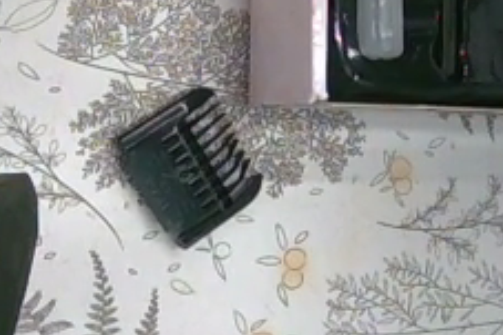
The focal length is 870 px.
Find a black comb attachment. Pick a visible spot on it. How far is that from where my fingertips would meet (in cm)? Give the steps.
Where the fingertips would meet: at (287, 200), depth: about 14.9 cm
Black comb attachment: at (191, 174), depth: about 32.4 cm
Ahead = object depth - fingertip depth = 32.4 - 14.9 = 17.5 cm
Right of the fingertips: about -3.7 cm
Down from the fingertips: about 1.2 cm
Total distance = sqrt(ahead^2 + right^2 + down^2) = sqrt(17.5^2 + (-3.7)^2 + 1.2^2) = 17.9 cm
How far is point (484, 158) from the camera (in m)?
0.393
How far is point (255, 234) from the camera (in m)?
0.345
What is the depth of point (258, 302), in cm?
34.4
